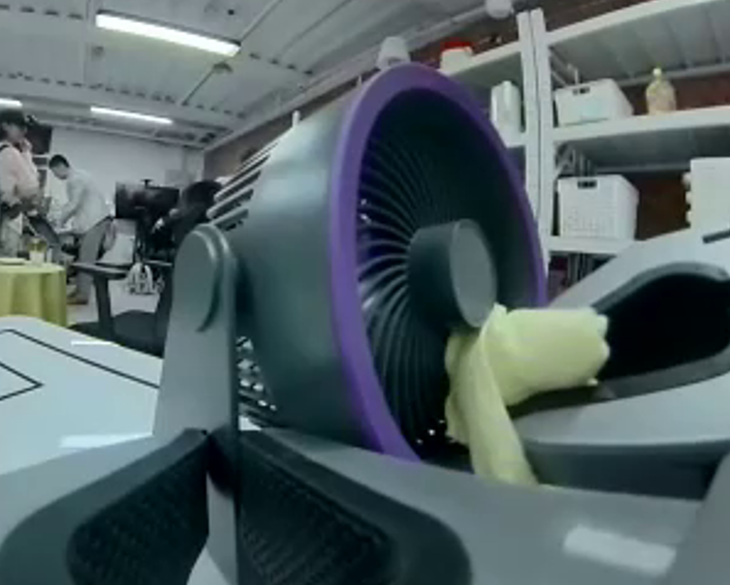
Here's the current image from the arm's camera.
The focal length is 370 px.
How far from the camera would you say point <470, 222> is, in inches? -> Point <470, 222> sits about 5.4in away.
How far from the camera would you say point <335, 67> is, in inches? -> Point <335, 67> sits about 146.6in away.
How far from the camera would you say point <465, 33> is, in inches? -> Point <465, 33> sits about 95.9in away.
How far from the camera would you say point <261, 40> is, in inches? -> Point <261, 40> sits about 123.7in away.
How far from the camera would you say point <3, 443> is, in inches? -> Point <3, 443> sits about 5.1in away.
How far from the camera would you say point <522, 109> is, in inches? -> Point <522, 109> sits about 66.5in away.
